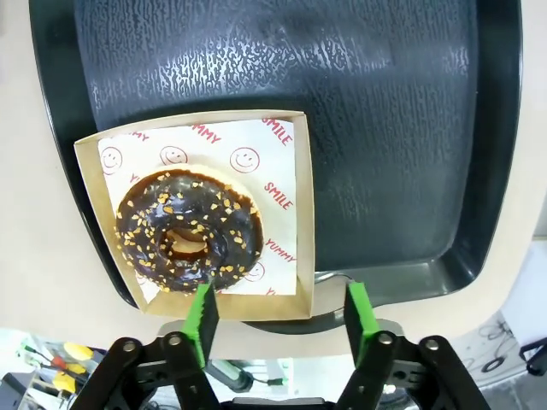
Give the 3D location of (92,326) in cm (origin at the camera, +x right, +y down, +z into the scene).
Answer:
(-21.0, 13.0, 29.3)

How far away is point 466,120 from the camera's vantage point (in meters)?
0.17

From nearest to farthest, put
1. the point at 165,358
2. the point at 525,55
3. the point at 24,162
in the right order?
the point at 165,358, the point at 525,55, the point at 24,162

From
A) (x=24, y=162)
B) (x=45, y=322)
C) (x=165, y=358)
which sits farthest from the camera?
(x=45, y=322)

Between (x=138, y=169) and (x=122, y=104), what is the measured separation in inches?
1.78

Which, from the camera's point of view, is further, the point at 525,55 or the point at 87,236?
the point at 87,236

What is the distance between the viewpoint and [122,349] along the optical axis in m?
0.09

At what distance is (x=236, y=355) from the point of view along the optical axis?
30.0 centimetres

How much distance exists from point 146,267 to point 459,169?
0.22 m

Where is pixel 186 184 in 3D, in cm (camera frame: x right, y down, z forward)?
(-4.8, -1.5, 16.0)

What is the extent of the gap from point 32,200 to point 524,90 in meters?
0.40

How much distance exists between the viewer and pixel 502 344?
178.6cm

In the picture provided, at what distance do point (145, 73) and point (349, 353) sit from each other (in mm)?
306

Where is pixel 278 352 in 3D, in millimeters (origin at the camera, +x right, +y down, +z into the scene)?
(1, 143, 296)

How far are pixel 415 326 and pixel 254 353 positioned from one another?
16.7 cm

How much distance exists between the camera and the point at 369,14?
0.14 metres

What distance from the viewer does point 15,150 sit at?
18.7 centimetres

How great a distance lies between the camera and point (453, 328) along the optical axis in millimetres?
282

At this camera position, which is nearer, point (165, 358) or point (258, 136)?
point (165, 358)

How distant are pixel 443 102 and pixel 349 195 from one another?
0.284 ft

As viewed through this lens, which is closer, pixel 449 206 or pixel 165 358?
pixel 165 358

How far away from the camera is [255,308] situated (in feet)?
0.70

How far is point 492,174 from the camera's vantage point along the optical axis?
171 millimetres
